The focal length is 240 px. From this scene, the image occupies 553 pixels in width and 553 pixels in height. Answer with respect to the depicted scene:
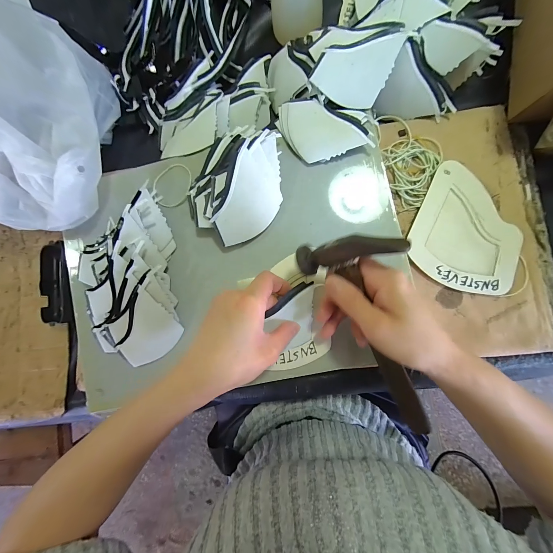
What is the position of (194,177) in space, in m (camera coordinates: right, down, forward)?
(-0.099, -0.118, 0.291)

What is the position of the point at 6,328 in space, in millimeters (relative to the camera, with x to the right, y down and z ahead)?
(-402, 78, 360)

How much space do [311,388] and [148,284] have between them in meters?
0.23

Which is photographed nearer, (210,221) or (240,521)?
(240,521)

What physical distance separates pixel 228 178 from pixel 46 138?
19.9 cm

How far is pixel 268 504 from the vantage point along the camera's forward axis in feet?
0.58

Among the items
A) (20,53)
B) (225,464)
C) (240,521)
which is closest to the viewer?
(240,521)

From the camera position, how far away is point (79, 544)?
198 mm

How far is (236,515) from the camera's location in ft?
0.58

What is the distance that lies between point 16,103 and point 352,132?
352 millimetres

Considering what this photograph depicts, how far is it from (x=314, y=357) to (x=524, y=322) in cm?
23.6

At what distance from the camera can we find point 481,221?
27.4 centimetres

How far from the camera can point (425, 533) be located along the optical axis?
0.16 meters

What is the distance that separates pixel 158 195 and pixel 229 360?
8.89 inches

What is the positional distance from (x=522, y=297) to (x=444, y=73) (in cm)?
26.2

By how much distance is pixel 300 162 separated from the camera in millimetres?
282

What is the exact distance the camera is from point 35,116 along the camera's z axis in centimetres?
25.3

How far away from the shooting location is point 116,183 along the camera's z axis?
311 mm

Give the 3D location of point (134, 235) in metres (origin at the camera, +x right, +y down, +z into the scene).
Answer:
(-0.155, -0.045, 0.265)

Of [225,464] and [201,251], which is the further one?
[225,464]

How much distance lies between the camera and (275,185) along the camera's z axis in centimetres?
27.2

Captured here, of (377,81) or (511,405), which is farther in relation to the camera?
(377,81)

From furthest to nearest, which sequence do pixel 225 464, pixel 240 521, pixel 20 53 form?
pixel 225 464, pixel 20 53, pixel 240 521
